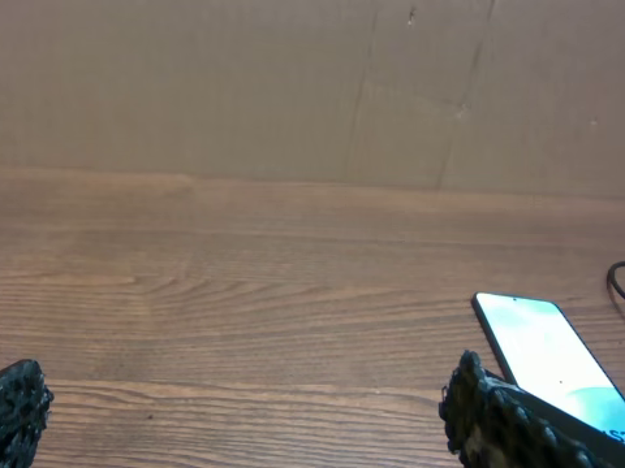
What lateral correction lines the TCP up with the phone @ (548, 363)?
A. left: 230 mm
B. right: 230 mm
B. right: 230 mm
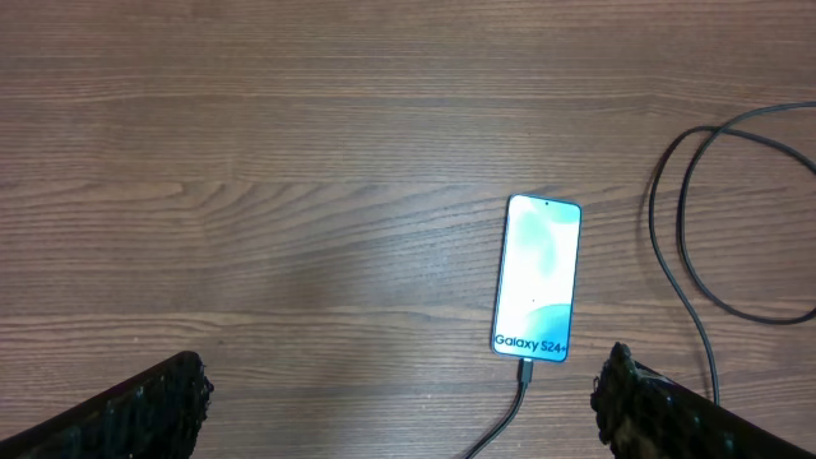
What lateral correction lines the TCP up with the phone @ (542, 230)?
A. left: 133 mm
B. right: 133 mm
B. right: 133 mm
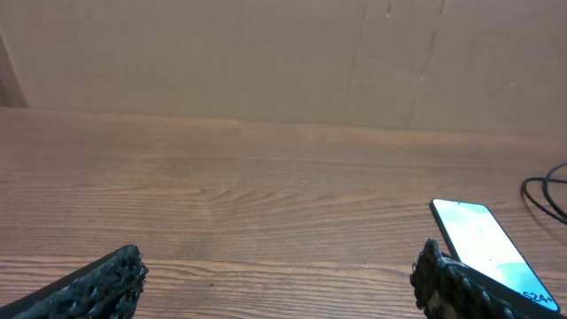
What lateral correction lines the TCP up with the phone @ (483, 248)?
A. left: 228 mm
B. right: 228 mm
B. right: 228 mm
